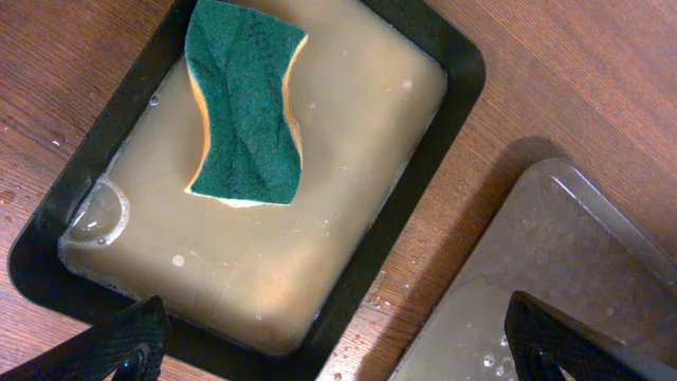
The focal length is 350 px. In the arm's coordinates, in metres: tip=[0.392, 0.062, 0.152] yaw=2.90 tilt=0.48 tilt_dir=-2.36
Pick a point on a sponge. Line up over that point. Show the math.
Sponge: at (243, 43)
Going straight down, the gripper lands at: (280, 226)
Offset right in the image ≈ -0.026 m
Offset up in the image ≈ 0.113 m
Image right, in the arm's axes = (cos(yaw), sin(yaw)) = (cos(2.90), sin(2.90)) = (-0.971, 0.239)
Image up, in the arm's axes = (-sin(yaw), cos(yaw)) = (-0.239, -0.971)
Move = offset right · image right + offset up · image up = -0.026 · (-0.971, 0.239) + 0.113 · (-0.239, -0.971) = (-0.002, -0.116) m
Target = tip + move = (0.392, 0.062) + (-0.002, -0.116) = (0.390, -0.054) m
Distance to move = √((-0.002)² + (-0.116)²) = 0.116 m
Lined up to begin with (within 0.02 m)? 0.116 ≥ 0.02, so no
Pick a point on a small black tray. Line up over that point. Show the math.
Small black tray: at (55, 289)
Going straight down, the gripper lands at: (280, 226)
Offset right in the image ≈ -0.129 m
Offset up in the image ≈ -0.029 m
Image right, in the arm's axes = (cos(yaw), sin(yaw)) = (cos(2.90), sin(2.90)) = (-0.971, 0.239)
Image up, in the arm's axes = (-sin(yaw), cos(yaw)) = (-0.239, -0.971)
Move = offset right · image right + offset up · image up = -0.129 · (-0.971, 0.239) + (-0.029) · (-0.239, -0.971) = (0.132, -0.003) m
Target = tip + move = (0.392, 0.062) + (0.132, -0.003) = (0.524, 0.059) m
Distance to move = √(0.132² + (-0.003)²) = 0.132 m
Lined up to begin with (within 0.02 m)? 0.132 ≥ 0.02, so no
